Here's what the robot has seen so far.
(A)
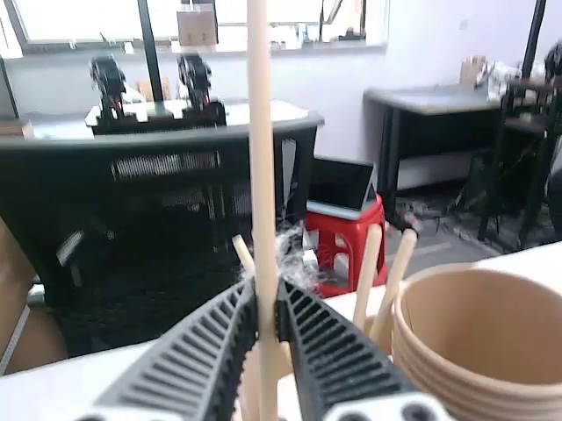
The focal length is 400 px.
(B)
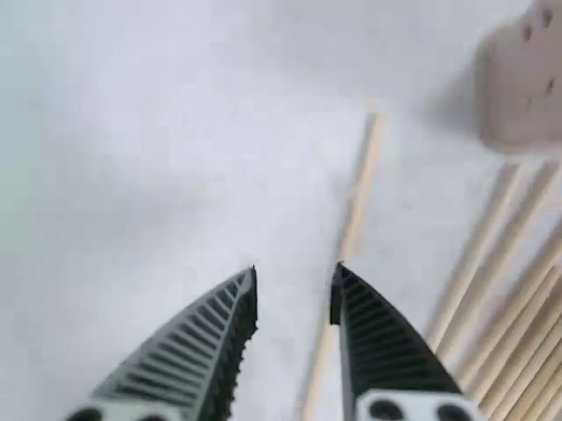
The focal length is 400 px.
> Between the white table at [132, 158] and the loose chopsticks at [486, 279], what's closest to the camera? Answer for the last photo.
Of the loose chopsticks at [486, 279] and the white table at [132, 158], the one nearer the lens is the loose chopsticks.
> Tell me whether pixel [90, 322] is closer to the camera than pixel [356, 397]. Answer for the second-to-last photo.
No
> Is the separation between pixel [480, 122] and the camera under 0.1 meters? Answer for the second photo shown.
No
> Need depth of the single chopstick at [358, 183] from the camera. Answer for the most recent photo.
The single chopstick at [358, 183] lies at roughly 0.23 meters from the camera.
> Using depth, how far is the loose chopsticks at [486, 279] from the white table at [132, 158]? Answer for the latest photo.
Taking depth into account, the loose chopsticks at [486, 279] and the white table at [132, 158] are 0.23 meters apart.
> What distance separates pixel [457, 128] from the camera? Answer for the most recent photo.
Looking through the camera, pixel [457, 128] is about 0.22 meters away.
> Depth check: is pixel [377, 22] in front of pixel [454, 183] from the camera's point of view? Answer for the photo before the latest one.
Yes
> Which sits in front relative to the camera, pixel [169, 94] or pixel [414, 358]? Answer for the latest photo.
In the comparison between pixel [169, 94] and pixel [414, 358], the closer to the camera is pixel [414, 358].
